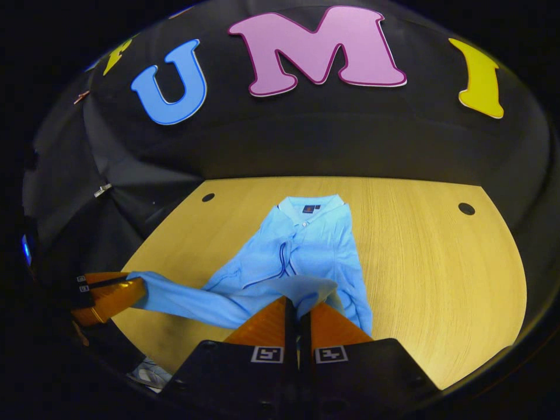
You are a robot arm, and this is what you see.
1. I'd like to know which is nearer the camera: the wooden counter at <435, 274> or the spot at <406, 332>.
The spot at <406, 332>.
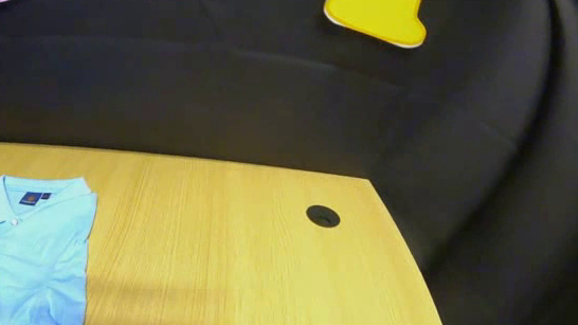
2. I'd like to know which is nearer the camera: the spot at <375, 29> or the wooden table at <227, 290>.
The wooden table at <227, 290>.
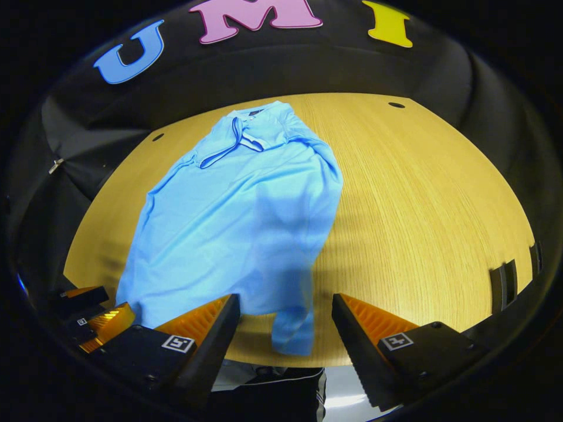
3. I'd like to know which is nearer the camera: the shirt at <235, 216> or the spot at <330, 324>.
The spot at <330, 324>.
